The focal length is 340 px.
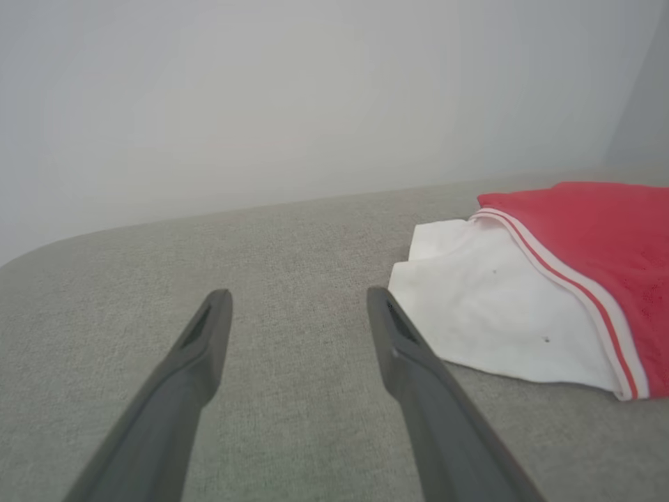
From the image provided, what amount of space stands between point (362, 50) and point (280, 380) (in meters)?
0.457

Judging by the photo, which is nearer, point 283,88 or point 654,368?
point 654,368

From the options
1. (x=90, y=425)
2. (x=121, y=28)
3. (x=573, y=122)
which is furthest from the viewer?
(x=573, y=122)

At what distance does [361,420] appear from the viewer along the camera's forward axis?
0.564 feet

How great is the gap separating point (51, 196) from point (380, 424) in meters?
0.542

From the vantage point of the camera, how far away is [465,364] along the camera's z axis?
0.192m

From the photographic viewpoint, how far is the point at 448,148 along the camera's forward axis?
1.974 feet

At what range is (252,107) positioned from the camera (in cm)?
46.9

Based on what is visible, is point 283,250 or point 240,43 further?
point 240,43

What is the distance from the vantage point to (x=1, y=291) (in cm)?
28.7

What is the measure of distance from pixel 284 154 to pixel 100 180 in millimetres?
272

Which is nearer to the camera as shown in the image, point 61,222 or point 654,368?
point 654,368

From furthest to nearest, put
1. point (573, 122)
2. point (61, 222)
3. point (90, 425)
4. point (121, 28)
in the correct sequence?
point (573, 122) > point (61, 222) > point (121, 28) > point (90, 425)

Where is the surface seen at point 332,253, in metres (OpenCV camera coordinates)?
(-0.002, 0.002, 0.275)

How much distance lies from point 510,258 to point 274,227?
0.629 feet

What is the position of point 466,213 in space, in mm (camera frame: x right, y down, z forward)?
(113, -33, 302)

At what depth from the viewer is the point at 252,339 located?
212mm

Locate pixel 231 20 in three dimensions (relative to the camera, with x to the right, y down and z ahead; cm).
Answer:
(-12.8, -28.9, 40.5)

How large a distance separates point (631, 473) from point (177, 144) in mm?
533

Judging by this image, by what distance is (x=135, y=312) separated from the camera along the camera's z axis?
0.786ft

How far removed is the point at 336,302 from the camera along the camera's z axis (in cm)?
23.3

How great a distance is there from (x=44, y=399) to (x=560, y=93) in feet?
2.604

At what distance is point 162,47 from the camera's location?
397 millimetres
